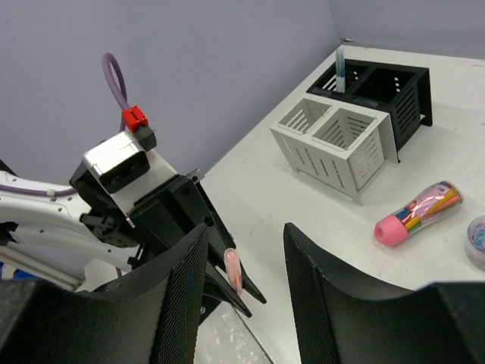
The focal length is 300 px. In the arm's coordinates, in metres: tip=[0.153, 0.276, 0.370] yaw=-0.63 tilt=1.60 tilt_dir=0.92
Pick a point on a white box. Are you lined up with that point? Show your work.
White box: pixel (332, 147)
Spot straight below the gripper: (375, 362)
Gap right in the image ≈ 0.031 m (measured parallel to the ground, though from here the point appears left of the landing spot)
Gap up in the image ≈ 0.274 m
Image right, in the arm's axes = (cos(yaw), sin(yaw)) = (cos(-0.63), sin(-0.63)) = (0.808, -0.589)
Image up, in the arm's axes = (-sin(yaw), cos(yaw)) = (0.589, 0.808)
Move = gap right × image right + gap up × image up = 0.031 × (0.808, -0.589) + 0.274 × (0.589, 0.808) = (0.186, 0.203) m
Target = tip + move = (0.153, 0.276) + (0.186, 0.203) = (0.339, 0.479) m
Distance to move = √(0.186² + 0.203²) = 0.275 m
Lined up (within 0.02 m)? 0.275 ≥ 0.02, so no
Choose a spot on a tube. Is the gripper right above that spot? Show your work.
Tube: pixel (438, 200)
Spot straight below the gripper: (375, 362)
Gap right in the image ≈ 0.148 m
Gap up in the image ≈ 0.188 m
Image right, in the arm's axes = (cos(yaw), sin(yaw)) = (cos(-0.63), sin(-0.63)) = (0.808, -0.589)
Image up, in the arm's axes = (-sin(yaw), cos(yaw)) = (0.589, 0.808)
Move = gap right × image right + gap up × image up = 0.148 × (0.808, -0.589) + 0.188 × (0.589, 0.808) = (0.230, 0.065) m
Target = tip + move = (0.153, 0.276) + (0.230, 0.065) = (0.383, 0.341) m
Distance to move = √(0.230² + 0.065²) = 0.239 m
Lined up (within 0.02 m)? 0.239 ≥ 0.02, so no
